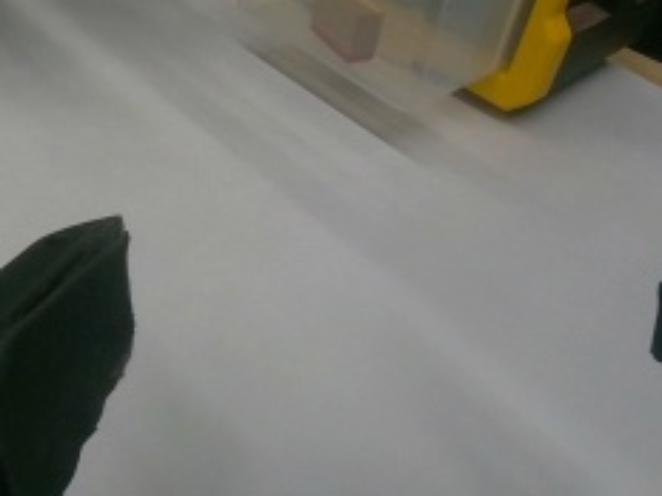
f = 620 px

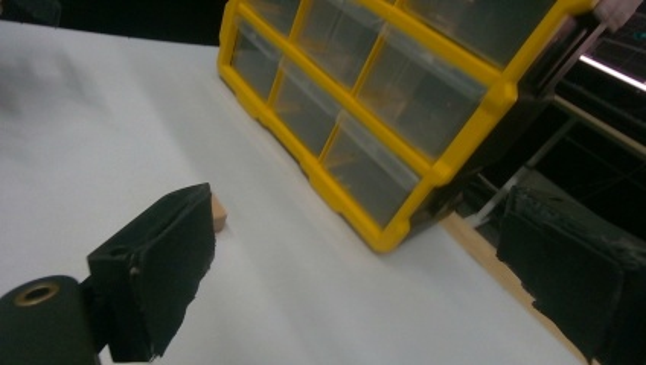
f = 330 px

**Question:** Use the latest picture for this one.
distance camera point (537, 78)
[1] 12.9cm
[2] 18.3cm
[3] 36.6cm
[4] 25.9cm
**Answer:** [4] 25.9cm

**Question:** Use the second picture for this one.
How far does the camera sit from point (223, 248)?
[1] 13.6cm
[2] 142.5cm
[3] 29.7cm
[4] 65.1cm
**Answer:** [3] 29.7cm

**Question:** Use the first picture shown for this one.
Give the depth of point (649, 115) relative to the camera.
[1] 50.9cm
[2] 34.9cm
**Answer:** [2] 34.9cm

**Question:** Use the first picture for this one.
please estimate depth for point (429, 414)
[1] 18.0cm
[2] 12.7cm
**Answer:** [1] 18.0cm

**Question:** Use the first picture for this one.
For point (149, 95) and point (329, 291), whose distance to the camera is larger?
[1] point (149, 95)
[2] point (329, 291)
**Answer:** [1] point (149, 95)

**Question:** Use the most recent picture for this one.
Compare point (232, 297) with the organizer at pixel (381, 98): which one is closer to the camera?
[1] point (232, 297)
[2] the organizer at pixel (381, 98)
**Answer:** [1] point (232, 297)

